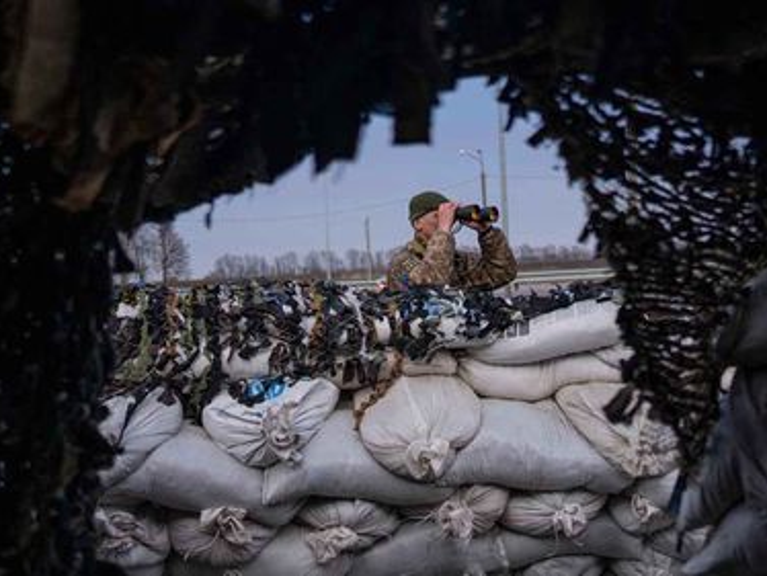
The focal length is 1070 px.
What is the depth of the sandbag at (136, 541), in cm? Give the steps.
Edge pixels: (97, 546), (170, 545)
Actual size ≈ 21.2 cm
Apparent size = sqrt((170 - 97)^2 + (546 - 545)^2) = 73 px
Distance from the camera = focal length * actual size / apparent size = 1070 * 21.2 / 73 = 310.7 cm
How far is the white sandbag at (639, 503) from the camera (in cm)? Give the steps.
Edge pixels: (609, 503), (669, 503)
Actual size ≈ 19.1 cm
Apparent size = 669 - 609 = 60 px
Distance from the camera = focal length * actual size / apparent size = 1070 * 19.1 / 60 = 340.6 cm
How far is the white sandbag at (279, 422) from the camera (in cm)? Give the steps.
Edge pixels: (201, 423), (338, 402)
Actual size ≈ 40.0 cm
Apparent size = sqrt((338 - 201)^2 + (423 - 402)^2) = 139 px
Distance from the camera = focal length * actual size / apparent size = 1070 * 40.0 / 139 = 307.9 cm
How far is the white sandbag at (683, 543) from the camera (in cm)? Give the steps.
Edge pixels: (648, 543), (707, 539)
Actual size ≈ 19.5 cm
Apparent size = sqrt((707 - 648)^2 + (543 - 539)^2) = 59 px
Distance from the camera = focal length * actual size / apparent size = 1070 * 19.5 / 59 = 353.6 cm
